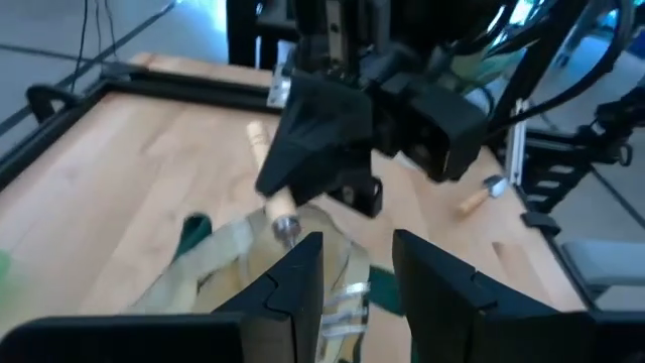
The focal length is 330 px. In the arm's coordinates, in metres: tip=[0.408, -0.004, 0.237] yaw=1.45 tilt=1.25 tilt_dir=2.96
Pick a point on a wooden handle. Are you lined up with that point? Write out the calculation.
Wooden handle: at (278, 205)
Going straight down, the gripper lands: below the image
Offset right in the image: about -0.029 m
Offset up in the image: about 0.059 m
Image right, in the arm's axes = (cos(yaw), sin(yaw)) = (cos(1.45), sin(1.45)) = (0.121, 0.993)
Image up, in the arm's axes = (-sin(yaw), cos(yaw)) = (-0.993, 0.121)
Move = offset right * image right + offset up * image up = -0.029 * (0.121, 0.993) + 0.059 * (-0.993, 0.121) = (-0.062, -0.022) m
New position = tip + move = (0.408, -0.004) + (-0.062, -0.022) = (0.346, -0.026) m
Length of the move = sqrt((-0.062)^2 + (-0.022)^2) = 0.066 m
Lined up (within 0.02 m)? 0.066 >= 0.02, so no
